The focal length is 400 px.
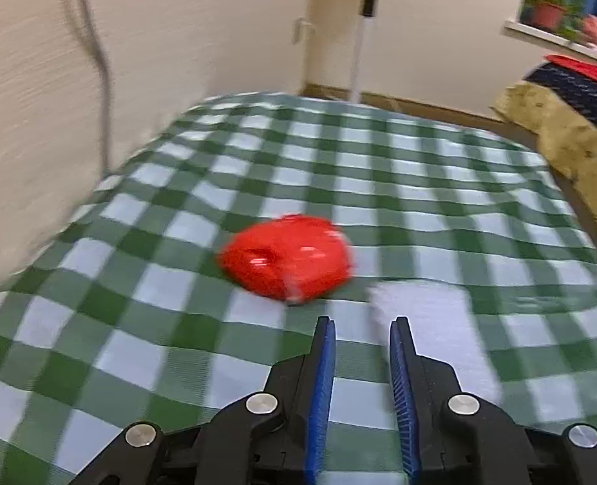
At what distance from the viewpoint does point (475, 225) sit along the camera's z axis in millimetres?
314

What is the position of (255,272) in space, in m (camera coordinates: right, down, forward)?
(-0.027, 0.018, 0.241)

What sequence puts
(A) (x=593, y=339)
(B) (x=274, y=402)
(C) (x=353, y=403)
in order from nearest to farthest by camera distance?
(B) (x=274, y=402) → (C) (x=353, y=403) → (A) (x=593, y=339)

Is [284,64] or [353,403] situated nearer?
[353,403]

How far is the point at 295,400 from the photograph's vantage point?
8.4 centimetres

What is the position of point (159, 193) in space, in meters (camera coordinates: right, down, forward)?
(-0.113, -0.038, 0.304)

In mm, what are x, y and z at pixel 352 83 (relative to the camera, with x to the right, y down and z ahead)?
(173, -543, 1272)

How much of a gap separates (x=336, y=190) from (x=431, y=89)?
50.28 inches

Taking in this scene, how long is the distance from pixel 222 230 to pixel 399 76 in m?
1.34

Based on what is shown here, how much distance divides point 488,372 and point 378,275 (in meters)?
0.10

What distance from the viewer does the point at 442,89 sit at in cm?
140.0

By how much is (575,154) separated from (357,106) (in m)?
0.51

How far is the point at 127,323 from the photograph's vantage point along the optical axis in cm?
20.8

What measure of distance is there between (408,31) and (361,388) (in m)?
1.44

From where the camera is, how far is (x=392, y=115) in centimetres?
49.6

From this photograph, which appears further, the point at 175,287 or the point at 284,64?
the point at 284,64

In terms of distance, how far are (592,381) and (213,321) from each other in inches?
9.29

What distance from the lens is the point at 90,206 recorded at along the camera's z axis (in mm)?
293

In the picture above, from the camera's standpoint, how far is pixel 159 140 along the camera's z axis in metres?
0.39

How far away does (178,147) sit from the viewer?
381 millimetres

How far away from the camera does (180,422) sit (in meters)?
0.17

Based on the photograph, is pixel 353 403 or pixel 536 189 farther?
pixel 536 189

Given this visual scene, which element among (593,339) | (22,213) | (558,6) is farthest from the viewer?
(558,6)
